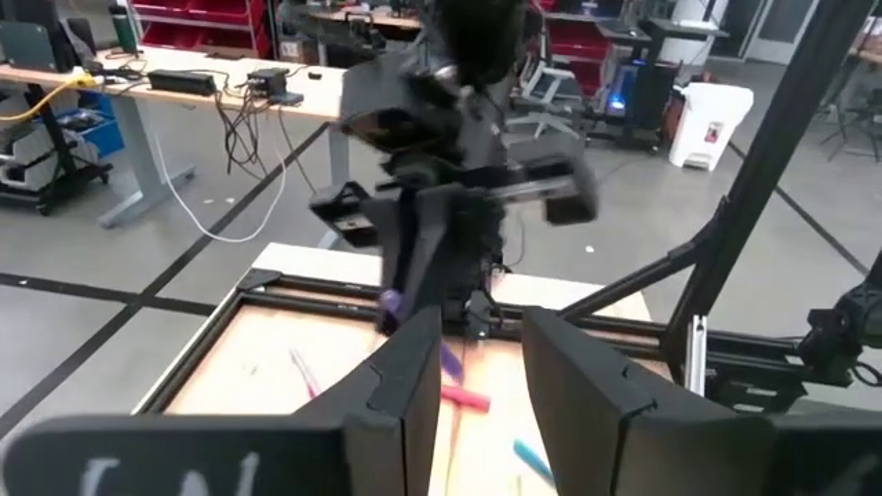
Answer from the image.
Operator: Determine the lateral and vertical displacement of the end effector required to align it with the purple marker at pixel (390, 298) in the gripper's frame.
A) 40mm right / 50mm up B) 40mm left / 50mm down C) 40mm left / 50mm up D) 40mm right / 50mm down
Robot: B) 40mm left / 50mm down
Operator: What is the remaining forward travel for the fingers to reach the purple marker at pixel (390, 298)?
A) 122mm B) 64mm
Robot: A) 122mm
